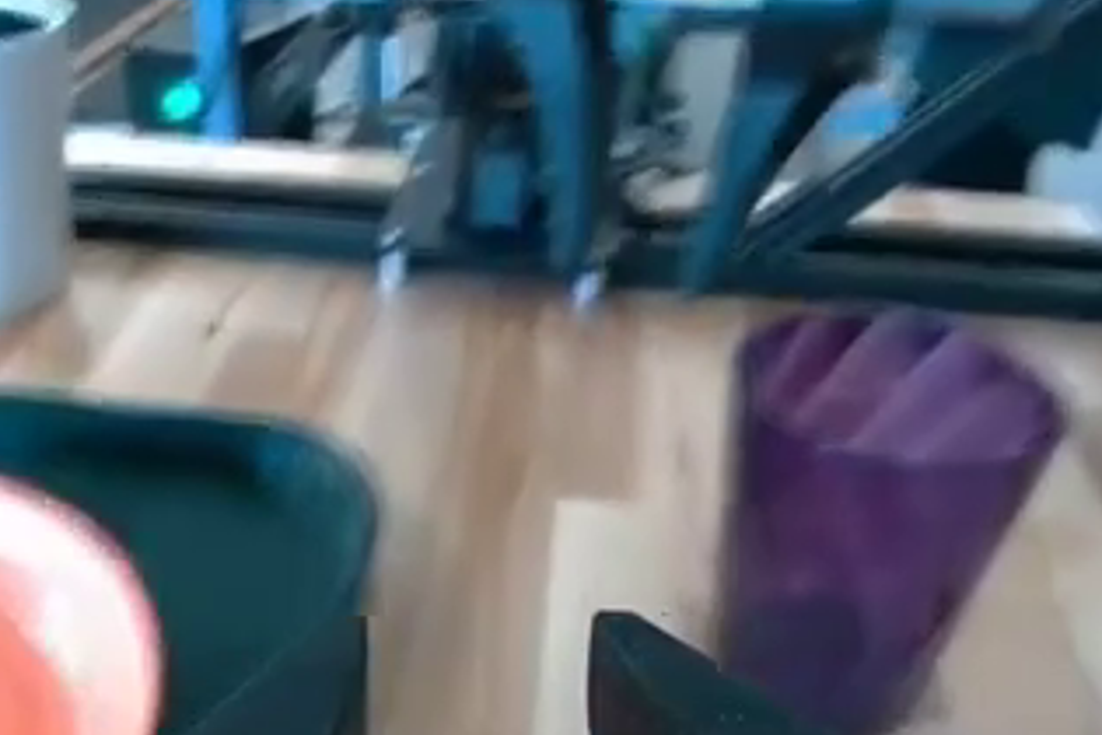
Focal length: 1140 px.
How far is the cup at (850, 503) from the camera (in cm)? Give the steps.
True span ≈ 7.5 cm
Edge pixels: (740, 442), (982, 576)
Apparent span = sqrt((982 - 740)^2 + (576 - 442)^2) = 277 px
Depth = focal length * true span / apparent span = 1140 * 7.5 / 277 = 30.9 cm
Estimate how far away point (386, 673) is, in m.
0.378
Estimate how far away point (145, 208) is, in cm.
67.8
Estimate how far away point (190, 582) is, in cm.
41.3
